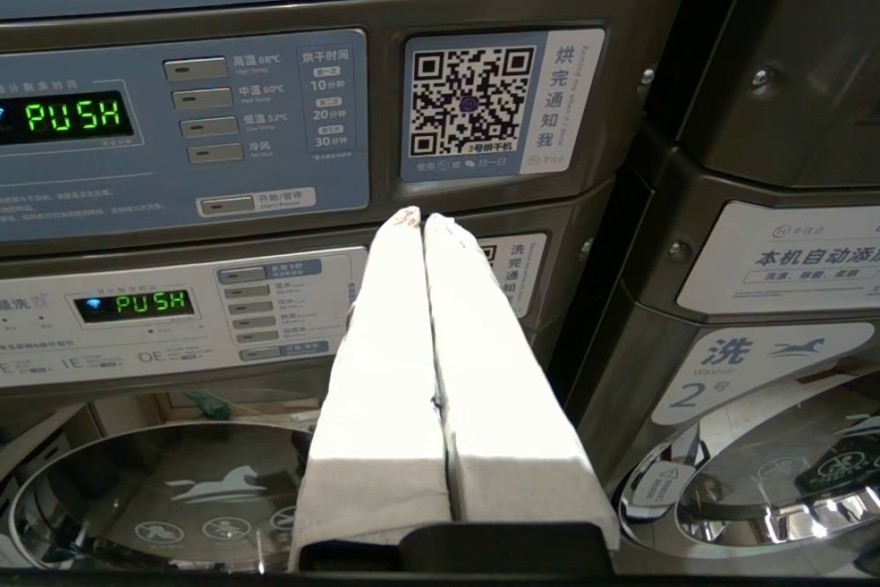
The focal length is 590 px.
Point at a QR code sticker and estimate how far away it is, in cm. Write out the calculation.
Position in the image: (469, 80)
Edge pixels: (411, 103), (526, 99)
Apparent size = sqrt((526 - 411)**2 + (103 - 99)**2) = 115 px
True size ~ 6.3 cm
Distance from the camera = focal length * true size / apparent size = 590 * 6.3 / 115 = 32.3 cm
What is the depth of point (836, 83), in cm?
32.8
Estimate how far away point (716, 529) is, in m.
0.826
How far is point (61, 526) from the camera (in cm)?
64.6
